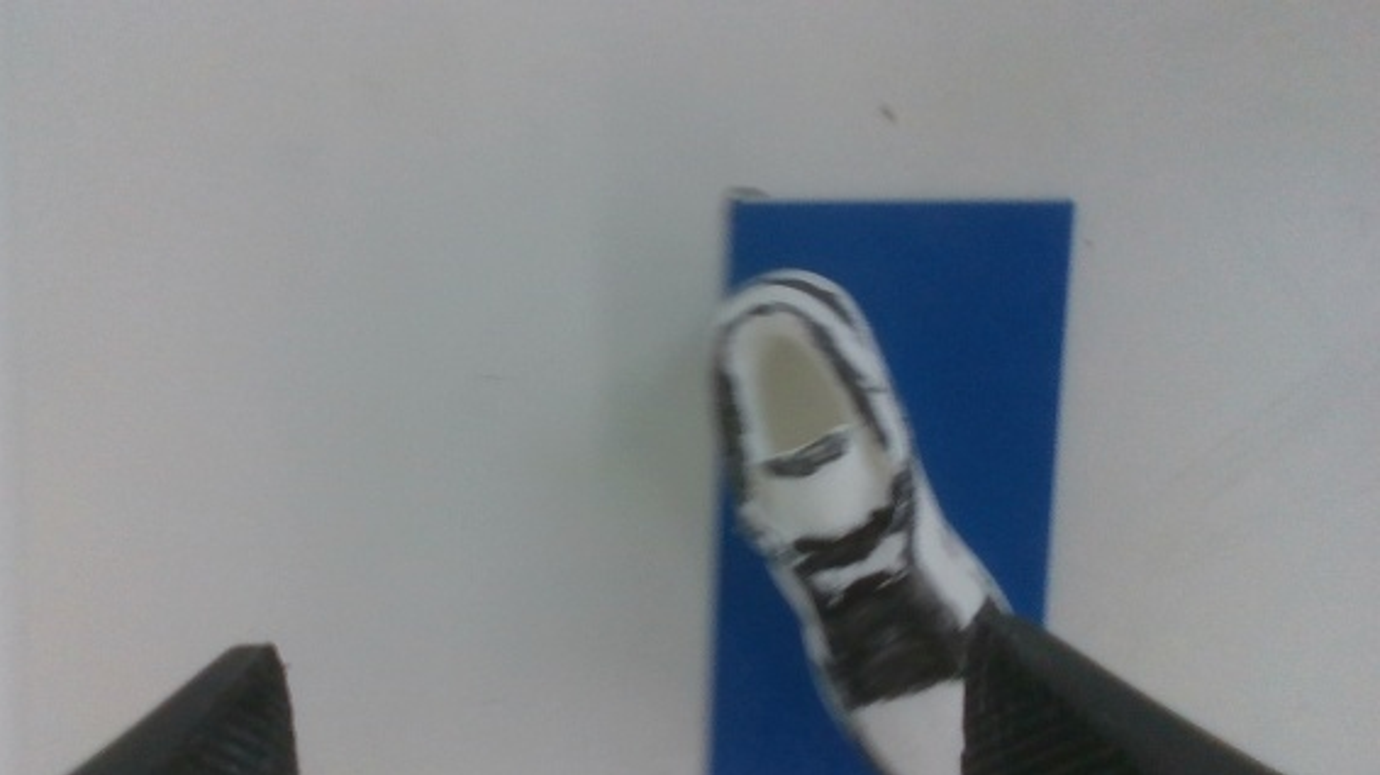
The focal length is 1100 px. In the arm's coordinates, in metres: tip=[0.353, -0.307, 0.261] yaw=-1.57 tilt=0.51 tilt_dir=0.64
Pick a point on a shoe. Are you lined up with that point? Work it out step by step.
Shoe: at (844, 522)
Going straight down, the gripper lands at: (836, 574)
Error right in the picture ≈ 0.003 m
Error up in the picture ≈ 0.014 m
Picture right, in the arm's axes = (cos(yaw), sin(yaw)) = (cos(-1.57), sin(-1.57)) = (0.001, -1.000)
Picture up, in the arm's axes = (-sin(yaw), cos(yaw)) = (1.000, 0.001)
Move = error right × picture right + error up × picture up = 0.003 × (0.001, -1.000) + 0.014 × (1.000, 0.001) = (0.014, -0.003) m
Goal = tip + move = (0.353, -0.307) + (0.014, -0.003) = (0.367, -0.310) m
Distance to move = √(0.014² + (-0.003)²) = 0.014 m
Lined up (within 0.02 m)? 0.014 < 0.02, so yes
